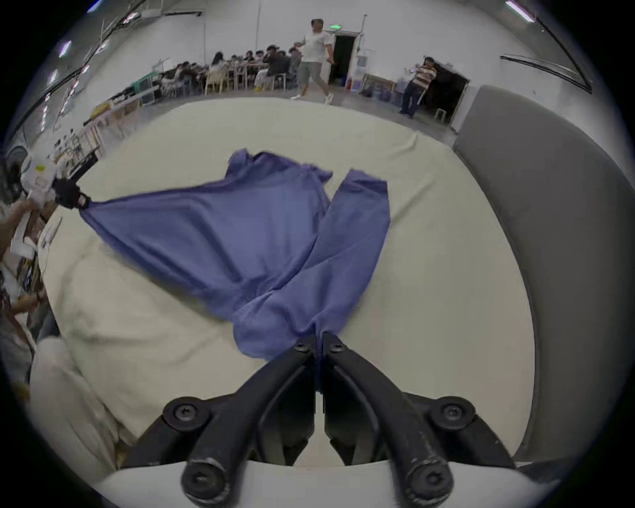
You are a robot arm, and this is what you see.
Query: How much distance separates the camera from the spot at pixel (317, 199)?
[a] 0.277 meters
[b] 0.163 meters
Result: a
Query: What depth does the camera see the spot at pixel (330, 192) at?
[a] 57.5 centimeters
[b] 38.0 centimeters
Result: b
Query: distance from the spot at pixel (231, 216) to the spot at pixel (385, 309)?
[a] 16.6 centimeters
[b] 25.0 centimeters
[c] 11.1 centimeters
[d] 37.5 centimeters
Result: b
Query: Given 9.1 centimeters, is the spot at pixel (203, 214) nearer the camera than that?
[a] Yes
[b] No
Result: b
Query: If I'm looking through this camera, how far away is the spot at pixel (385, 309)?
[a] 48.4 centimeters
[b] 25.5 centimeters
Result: b
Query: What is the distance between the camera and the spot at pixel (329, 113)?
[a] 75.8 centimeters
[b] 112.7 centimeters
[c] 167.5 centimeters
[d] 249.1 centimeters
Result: a
